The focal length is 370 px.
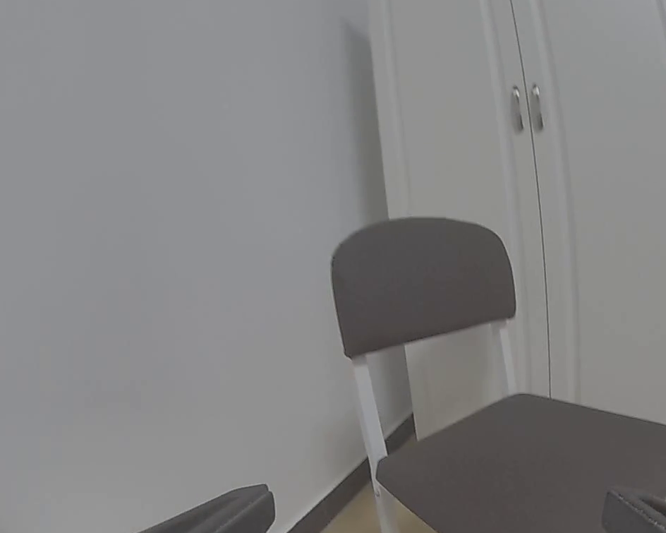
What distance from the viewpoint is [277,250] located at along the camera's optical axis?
981 millimetres

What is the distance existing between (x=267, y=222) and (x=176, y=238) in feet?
0.826

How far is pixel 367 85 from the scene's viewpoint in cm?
136.6

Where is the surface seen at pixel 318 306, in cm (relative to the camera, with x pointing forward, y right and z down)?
(106.5, -4.3, 11.2)

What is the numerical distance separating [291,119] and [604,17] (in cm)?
85.0

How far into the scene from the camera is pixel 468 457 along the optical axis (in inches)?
18.34

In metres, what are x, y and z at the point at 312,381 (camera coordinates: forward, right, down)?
(1.011, -0.064, 0.318)

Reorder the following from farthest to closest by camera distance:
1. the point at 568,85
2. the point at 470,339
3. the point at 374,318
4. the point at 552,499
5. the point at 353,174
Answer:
the point at 353,174 > the point at 470,339 > the point at 568,85 > the point at 374,318 > the point at 552,499

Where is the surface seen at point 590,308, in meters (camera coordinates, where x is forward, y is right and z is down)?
(0.675, 0.565, 0.084)

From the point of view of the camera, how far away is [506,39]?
29.09 inches

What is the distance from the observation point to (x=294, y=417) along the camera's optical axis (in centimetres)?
93.9

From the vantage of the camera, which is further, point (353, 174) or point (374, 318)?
point (353, 174)

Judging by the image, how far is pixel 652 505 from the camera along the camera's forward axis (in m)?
0.050

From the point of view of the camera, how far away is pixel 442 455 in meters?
0.488

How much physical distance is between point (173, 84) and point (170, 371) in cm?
61.0

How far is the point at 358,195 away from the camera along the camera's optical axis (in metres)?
1.269

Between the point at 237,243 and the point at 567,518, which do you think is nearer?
the point at 567,518

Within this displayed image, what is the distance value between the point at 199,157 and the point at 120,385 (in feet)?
1.643

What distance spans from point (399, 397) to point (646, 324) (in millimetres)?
861

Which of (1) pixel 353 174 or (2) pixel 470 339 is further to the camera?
(1) pixel 353 174

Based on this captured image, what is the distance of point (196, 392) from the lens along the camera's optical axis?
0.757 meters

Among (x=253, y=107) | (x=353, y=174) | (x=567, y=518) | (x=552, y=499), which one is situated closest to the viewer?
(x=567, y=518)

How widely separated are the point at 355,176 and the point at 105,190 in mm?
803
